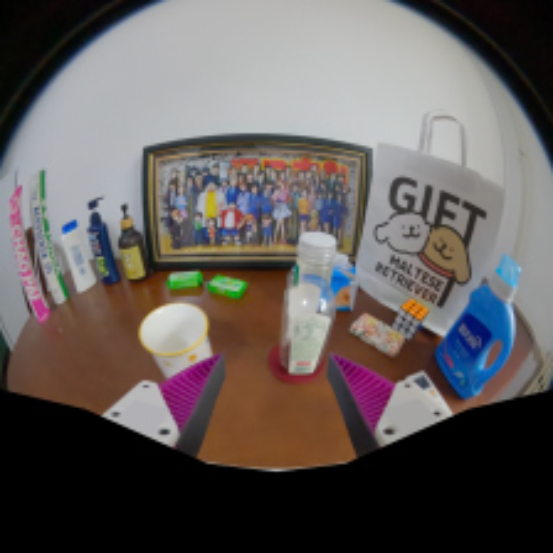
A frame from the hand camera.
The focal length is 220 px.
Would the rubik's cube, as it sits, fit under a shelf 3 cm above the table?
No
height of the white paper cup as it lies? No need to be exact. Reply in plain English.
The white paper cup rises 9 cm from the table.
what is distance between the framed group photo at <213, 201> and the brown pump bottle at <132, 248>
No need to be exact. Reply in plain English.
A straight line from the framed group photo at <213, 201> to the brown pump bottle at <132, 248> would be 24 cm long.
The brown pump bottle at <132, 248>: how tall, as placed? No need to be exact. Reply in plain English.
The brown pump bottle at <132, 248> rises 17 cm from the table.
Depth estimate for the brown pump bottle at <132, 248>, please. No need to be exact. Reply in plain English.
The z-distance from the camera to the brown pump bottle at <132, 248> is 43 cm.
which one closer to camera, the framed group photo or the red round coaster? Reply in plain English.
Between the framed group photo and the red round coaster, the lens is nearest to the red round coaster.
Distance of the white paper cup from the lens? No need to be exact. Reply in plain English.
The image puts the white paper cup at a depth of 30 cm.
